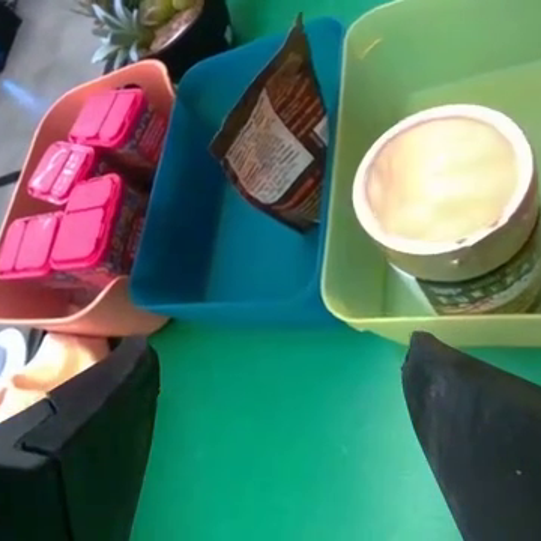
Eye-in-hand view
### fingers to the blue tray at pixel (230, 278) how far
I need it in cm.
23.5 centimetres.

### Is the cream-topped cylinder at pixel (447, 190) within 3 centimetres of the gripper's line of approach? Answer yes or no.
No.

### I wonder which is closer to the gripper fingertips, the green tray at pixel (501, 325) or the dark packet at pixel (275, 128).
The green tray.

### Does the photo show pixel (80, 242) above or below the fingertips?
Above.

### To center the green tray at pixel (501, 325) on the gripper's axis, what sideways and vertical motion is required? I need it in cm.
Right 9.4 centimetres, down 2.8 centimetres.

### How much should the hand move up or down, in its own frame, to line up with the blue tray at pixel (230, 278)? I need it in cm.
Down 6.4 centimetres.

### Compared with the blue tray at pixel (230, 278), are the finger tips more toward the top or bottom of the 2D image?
Bottom.

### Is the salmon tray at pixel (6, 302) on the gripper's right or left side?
Left.

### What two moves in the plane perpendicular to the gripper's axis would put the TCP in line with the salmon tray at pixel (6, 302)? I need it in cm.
Left 18.3 centimetres, down 8.9 centimetres.

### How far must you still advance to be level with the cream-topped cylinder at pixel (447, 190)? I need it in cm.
6.6 centimetres.

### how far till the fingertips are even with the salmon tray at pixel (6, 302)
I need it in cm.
24.0 centimetres.

